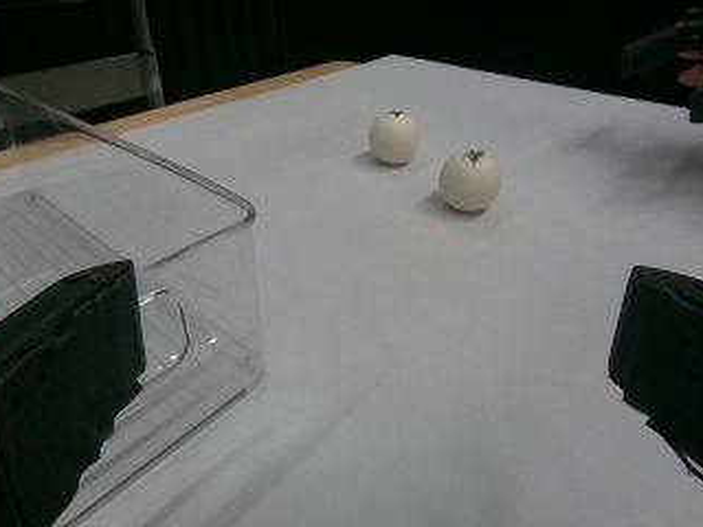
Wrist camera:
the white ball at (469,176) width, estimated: 3.8 centimetres.
